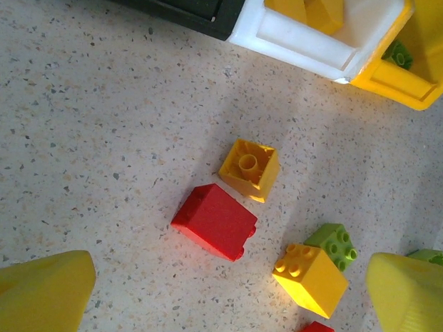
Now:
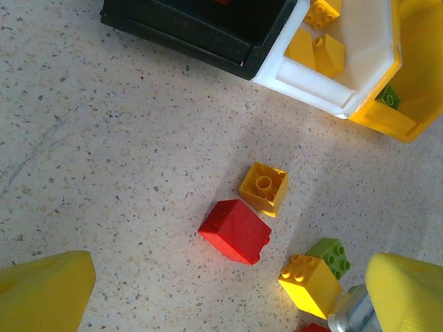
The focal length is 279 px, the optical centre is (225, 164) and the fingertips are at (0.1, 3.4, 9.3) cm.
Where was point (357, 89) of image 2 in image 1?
[359, 46]
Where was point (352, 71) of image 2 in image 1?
[353, 25]
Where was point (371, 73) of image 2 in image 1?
[375, 24]
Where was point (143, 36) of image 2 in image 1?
out of view
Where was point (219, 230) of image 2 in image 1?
[191, 222]
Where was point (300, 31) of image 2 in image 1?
out of view
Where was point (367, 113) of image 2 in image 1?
[373, 75]
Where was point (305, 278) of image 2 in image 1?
[302, 272]
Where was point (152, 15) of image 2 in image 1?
out of view
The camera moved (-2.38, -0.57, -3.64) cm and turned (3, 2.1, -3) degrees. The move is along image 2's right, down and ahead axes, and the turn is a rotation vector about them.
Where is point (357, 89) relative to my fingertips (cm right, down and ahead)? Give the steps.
Match in image 1: (359, 46)
Lens distortion: small
Corrected for the turn = (359, 46) rotated by (-3, -2.1, 3) degrees = (350, 71)
Parallax in y = 71 - 89 = -18 px
Pixels from centre = 71 - 164 = -93 px
Depth = (focal length * move down - pixels from centre * move ahead) / parallax = (279 * (-0.57) - (-93) * (-3.64)) / (-18) = (-159.03 - 338.52) / (-18) = -497.55 / (-18) = 27.6 cm
Right of the camera = (x - centre x) * depth / focal length = (357 - 225) * 27.6 / 279 = 13.1 cm
Down from the camera = (y - centre y) * depth / focal length = (89 - 164) * 27.6 / 279 = -7.4 cm
From the fingertips = (right, down, depth) - fingertips = (13.1, -7.4, 27.6) - (0.1, 3.4, 9.3) = (13.0, -10.8, 18.3) cm
Between the fingers? no
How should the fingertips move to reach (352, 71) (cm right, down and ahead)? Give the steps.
Match in image 1: (353, 25)
Lens distortion: small
Corrected for the turn = (353, 25) rotated by (-3, -2.1, 3) degrees = (344, 51)
Parallax in y = 51 - 71 = -20 px
Pixels from centre = 51 - 164 = -113 px
Depth = (focal length * move down - pixels from centre * move ahead) / parallax = (279 * (-0.57) - (-113) * (-3.64)) / (-20) = (-159.03 - 411.32) / (-20) = -570.35 / (-20) = 28.5 cm
Right of the camera ≈ 13.2 cm
Down from the camera ≈ -9.6 cm
From the fingertips = (right, down, depth) - fingertips = (13.2, -9.6, 28.5) - (0.1, 3.4, 9.3) = (13.1, -13.0, 19.2) cm
Between the fingers? no
